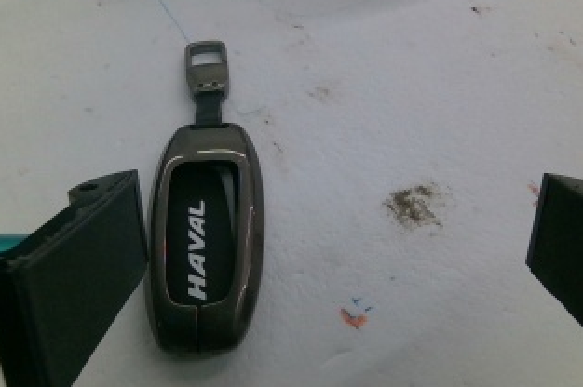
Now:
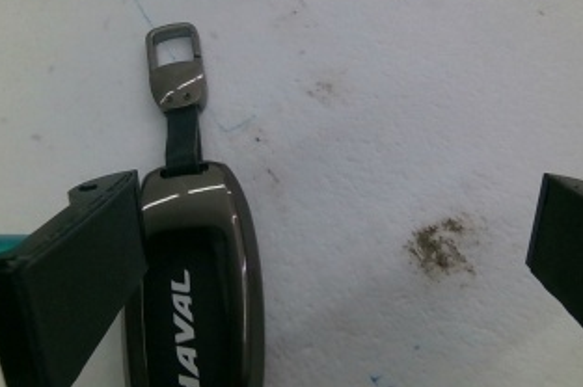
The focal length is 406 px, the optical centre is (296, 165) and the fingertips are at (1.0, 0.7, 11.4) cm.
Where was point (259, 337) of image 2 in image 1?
[258, 261]
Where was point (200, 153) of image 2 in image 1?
[221, 120]
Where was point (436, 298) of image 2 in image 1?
[409, 242]
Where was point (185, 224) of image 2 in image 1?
[207, 159]
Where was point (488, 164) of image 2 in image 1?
[453, 150]
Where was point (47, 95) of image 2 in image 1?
[102, 83]
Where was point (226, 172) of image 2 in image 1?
[242, 132]
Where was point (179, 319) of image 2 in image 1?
[193, 233]
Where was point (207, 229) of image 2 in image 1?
[225, 163]
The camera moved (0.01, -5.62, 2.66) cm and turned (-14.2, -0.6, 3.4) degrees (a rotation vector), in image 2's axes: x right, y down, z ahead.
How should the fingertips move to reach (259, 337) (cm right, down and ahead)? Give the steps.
Same point in image 1: (258, 261)
Lens distortion: small
Without the rotation = (258, 261) rotated by (14.2, 0.6, -3.4) degrees = (266, 161)
Parallax in y = 161 − 337 = -176 px
Pixels from centre = 161 − 165 = -4 px
Depth = (focal length × move down − pixels from centre × move ahead) ÷ parallax = (406 × (-5.62) − (-4) × 2.66) ÷ (-176) = (-2281.72 − (-10.64)) ÷ (-176) = -2271.08 ÷ (-176) = 12.9 cm
Right of the camera = (x − centre x) × depth ÷ focal length = (259 − 296) × 12.9 ÷ 406 = -1.2 cm
Down from the camera = (y − centre y) × depth ÷ focal length = (337 − 165) × 12.9 ÷ 406 = 5.5 cm
From the fingertips = (right, down, depth) − fingertips = (-1.2, 5.5, 12.9) − (1.0, 0.7, 11.4) = (-2.2, 4.8, 1.5) cm
Would the fingertips close on that exact spot? no
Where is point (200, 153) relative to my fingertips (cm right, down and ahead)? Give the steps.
Same point in image 1: (221, 120)
Lens distortion: small
Without the rotation = (221, 120) rotated by (14.2, 0.6, -3.4) degrees = (215, 18)
Parallax in y = 18 − 153 = -135 px
Pixels from centre = 18 − 165 = -147 px
Depth = (focal length × move down − pixels from centre × move ahead) ÷ parallax = (406 × (-5.62) − (-147) × 2.66) ÷ (-135) = (-2281.72 − (-391.02)) ÷ (-135) = -1890.7 ÷ (-135) = 14.0 cm
Right of the camera = (x − centre x) × depth ÷ focal length = (200 − 296) × 14.0 ÷ 406 = -3.3 cm
Down from the camera = (y − centre y) × depth ÷ focal length = (153 − 165) × 14.0 ÷ 406 = -0.4 cm
From the fingertips = (right, down, depth) − fingertips = (-3.3, -0.4, 14.0) − (1.0, 0.7, 11.4) = (-4.3, -1.1, 2.6) cm
Would the fingertips close on that exact spot? no
